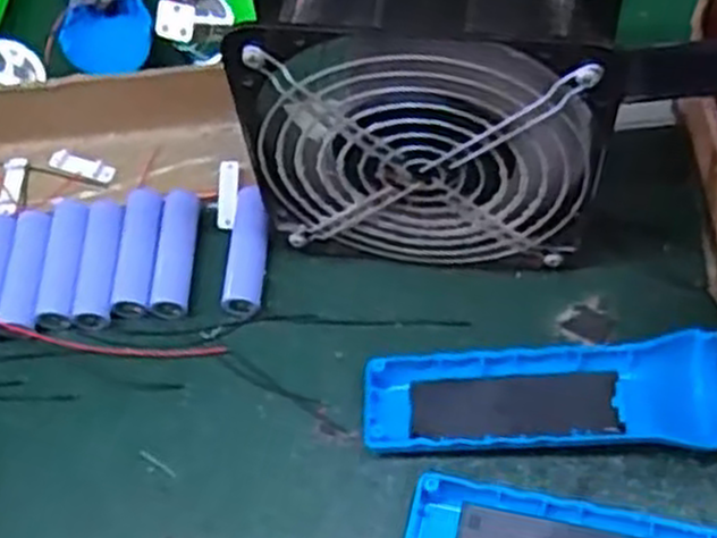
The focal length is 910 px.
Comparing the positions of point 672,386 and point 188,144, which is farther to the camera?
point 188,144

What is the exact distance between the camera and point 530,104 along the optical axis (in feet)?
1.10

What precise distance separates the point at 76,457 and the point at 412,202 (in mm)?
190

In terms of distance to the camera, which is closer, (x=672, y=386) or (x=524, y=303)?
(x=672, y=386)

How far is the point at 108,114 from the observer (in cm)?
49.3

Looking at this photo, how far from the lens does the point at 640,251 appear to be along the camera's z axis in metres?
0.44

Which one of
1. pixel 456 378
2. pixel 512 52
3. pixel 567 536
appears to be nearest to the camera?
pixel 512 52

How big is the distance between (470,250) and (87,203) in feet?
0.65

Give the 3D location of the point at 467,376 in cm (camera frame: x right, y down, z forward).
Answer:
(4.9, 4.8, 40.4)

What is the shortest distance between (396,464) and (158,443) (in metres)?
0.11

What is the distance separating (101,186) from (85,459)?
14.8cm

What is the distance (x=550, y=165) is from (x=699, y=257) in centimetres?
11.6

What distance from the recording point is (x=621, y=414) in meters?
0.38

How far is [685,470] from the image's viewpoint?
0.38m

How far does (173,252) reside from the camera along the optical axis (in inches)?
17.83

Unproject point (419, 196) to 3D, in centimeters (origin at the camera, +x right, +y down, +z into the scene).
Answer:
(2.6, -3.1, 39.2)

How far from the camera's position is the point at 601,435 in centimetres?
37.5

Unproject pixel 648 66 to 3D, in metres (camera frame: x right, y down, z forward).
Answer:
(0.143, -0.100, 0.446)

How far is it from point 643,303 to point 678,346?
40mm

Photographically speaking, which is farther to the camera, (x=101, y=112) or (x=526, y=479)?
(x=101, y=112)

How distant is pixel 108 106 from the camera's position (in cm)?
48.8

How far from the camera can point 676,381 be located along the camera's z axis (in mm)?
388

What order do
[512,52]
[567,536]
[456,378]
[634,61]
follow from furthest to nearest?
[634,61], [456,378], [567,536], [512,52]
